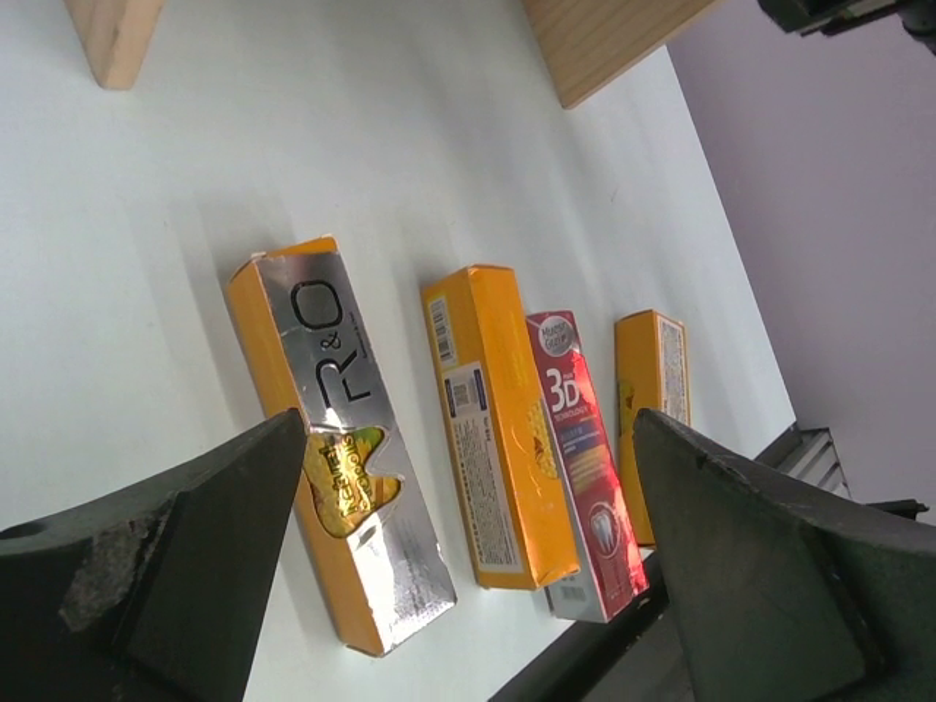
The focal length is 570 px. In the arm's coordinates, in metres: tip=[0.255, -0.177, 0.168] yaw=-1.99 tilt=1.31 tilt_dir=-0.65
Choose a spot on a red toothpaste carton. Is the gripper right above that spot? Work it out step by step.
Red toothpaste carton: pixel (609, 578)
Going straight down, the gripper lands at: (246, 484)
Gap right in the picture ≈ 0.218 m
Gap up in the picture ≈ -0.046 m
Picture right, in the arm's axes = (cos(yaw), sin(yaw)) = (cos(-1.99), sin(-1.99)) = (-0.407, -0.913)
Picture up, in the arm's axes = (-sin(yaw), cos(yaw)) = (0.913, -0.407)
Move = gap right · picture right + gap up · picture up = 0.218 · (-0.407, -0.913) + (-0.046) · (0.913, -0.407) = (-0.131, -0.180) m
New position = tip + move = (0.255, -0.177) + (-0.131, -0.180) = (0.124, -0.357) m
Length of the move = √((-0.131)² + (-0.180)²) = 0.223 m
Lined up (within 0.02 m)? 0.223 ≥ 0.02, so no
